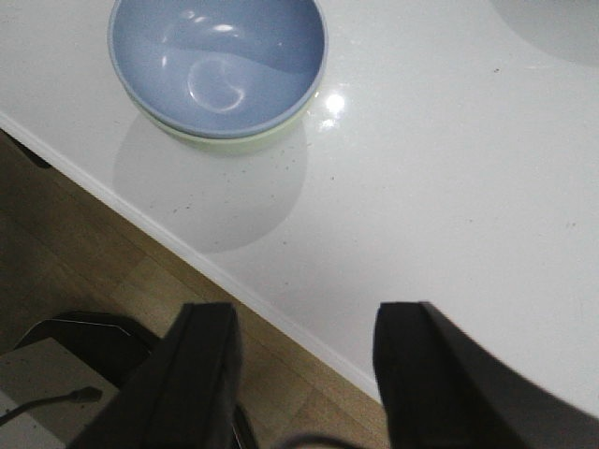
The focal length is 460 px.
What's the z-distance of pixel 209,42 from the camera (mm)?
350 millimetres
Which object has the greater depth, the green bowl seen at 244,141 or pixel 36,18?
Pixel 36,18
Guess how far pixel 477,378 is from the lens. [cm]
7.9 centimetres
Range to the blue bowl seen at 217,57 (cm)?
35.4 centimetres
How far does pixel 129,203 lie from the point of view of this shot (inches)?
12.9 inches
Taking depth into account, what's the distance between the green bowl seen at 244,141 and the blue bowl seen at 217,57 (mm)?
104 millimetres
